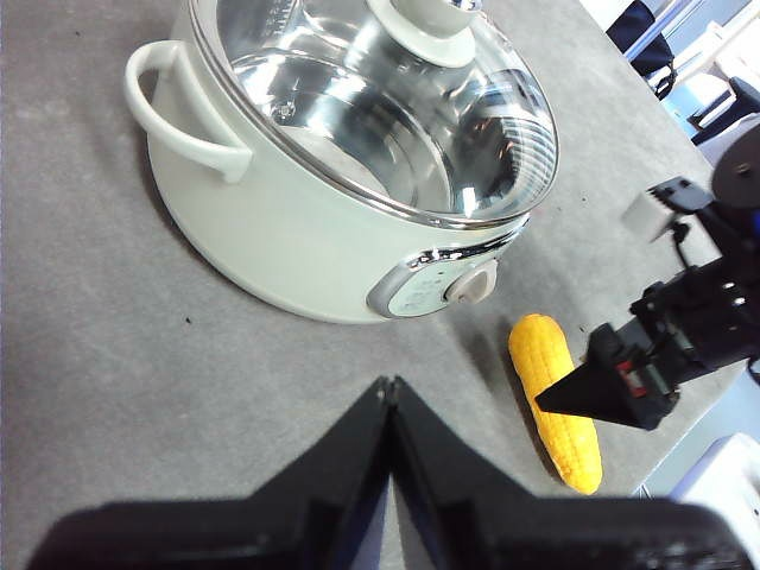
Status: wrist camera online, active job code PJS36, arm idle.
Prompt: distance left right from fingers to the pot at column 297, row 226? Reply in plain English.
Response: Just about 0.047 m left.

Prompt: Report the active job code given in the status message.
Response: PJS36

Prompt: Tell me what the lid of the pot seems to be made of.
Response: The lid seems to be made of clear glass with a metal rim.

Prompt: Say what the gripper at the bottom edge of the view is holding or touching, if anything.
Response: Nothing

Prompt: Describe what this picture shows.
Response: A cream electric pot with a clear lid sits on a grey surface near a yellow corn cob, with a black robot arm at the right and dark gripper fingers at the bottom.

Prompt: Give the vertical distance between the gripper's pointing direction and the pot at column 297, row 226 in the hand-mounted camera view. Reply in plain English.
Response: 0.004 m up.

